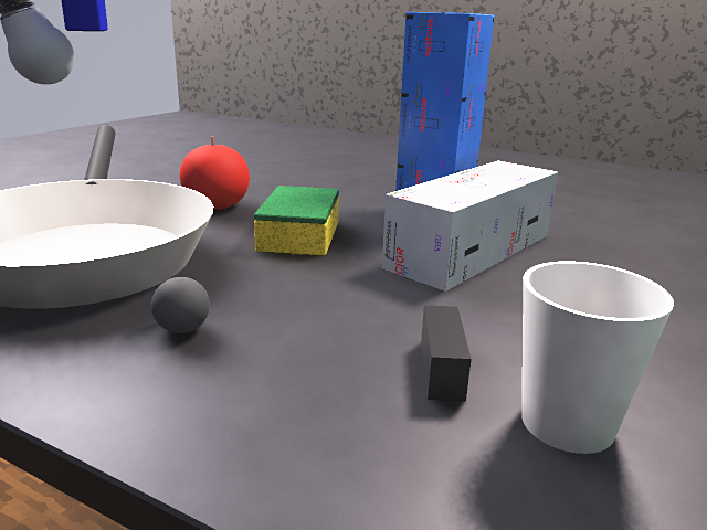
Less than 40cm from the camera: is that where the cup located at <586, 350> is?
Yes
Let me know the depth of the ball located at <180, 305>. I need it in centimeters.
About 39.5cm
How far away from the viewer does pixel <261, 208> sit? I need it in centimeters.
About 56.7cm
What's the depth of pixel <388, 378> in this frame? I need it in centimeters.
About 37.2cm
how far is it the cup located at <586, 350> to the sponge located at <297, 221>
I need it in centimeters.
About 32.3cm
which of pixel <344, 500> and the sponge located at <297, 221> does the camera see from farther away
The sponge located at <297, 221>
Where along the depth axis is the box located at <442, 94>, counting from the camera? I need it in centimeters.
About 57.6cm
